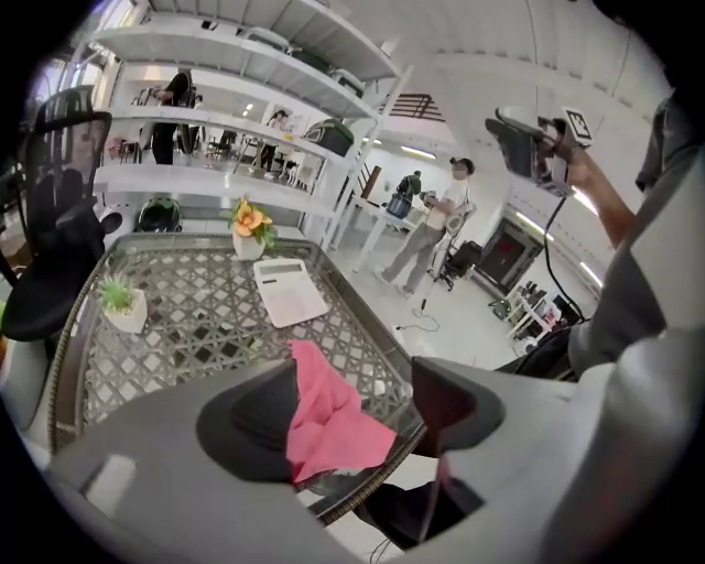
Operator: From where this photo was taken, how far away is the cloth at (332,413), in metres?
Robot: 0.178 m
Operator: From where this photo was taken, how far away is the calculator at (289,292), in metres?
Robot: 0.321 m
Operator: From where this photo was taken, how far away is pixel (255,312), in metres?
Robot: 0.285 m
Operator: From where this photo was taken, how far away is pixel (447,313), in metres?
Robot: 2.283 m
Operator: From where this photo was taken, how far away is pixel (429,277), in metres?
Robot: 3.140 m
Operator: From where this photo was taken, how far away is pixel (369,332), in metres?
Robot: 0.370 m
